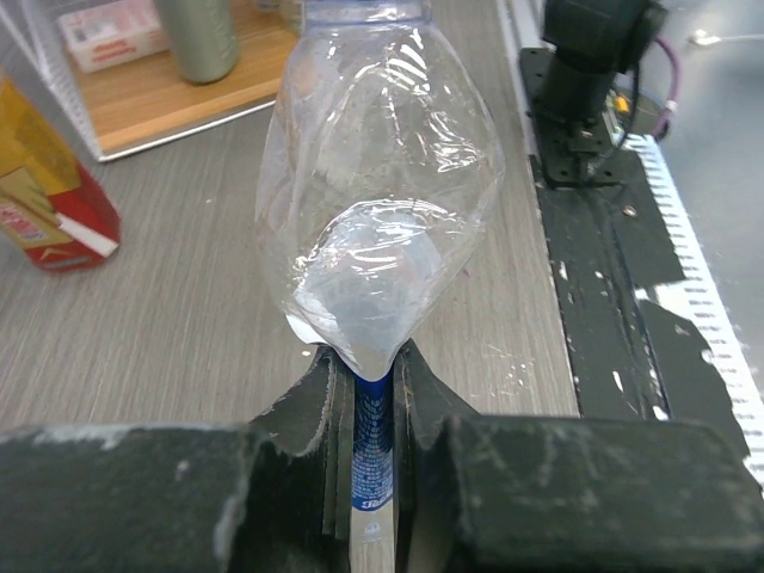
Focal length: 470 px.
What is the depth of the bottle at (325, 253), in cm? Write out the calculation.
Physical span ≈ 4.5 cm
Edge pixels: (257, 235), (446, 286)
Span in pixels = √((446 − 257)² + (286 − 235)²) = 196 px
Distance = focal length × physical span ÷ span in pixels = 470 × 4.5 ÷ 196 = 10.8 cm
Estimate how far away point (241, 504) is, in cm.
3.8
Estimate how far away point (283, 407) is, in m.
0.09
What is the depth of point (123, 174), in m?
0.42
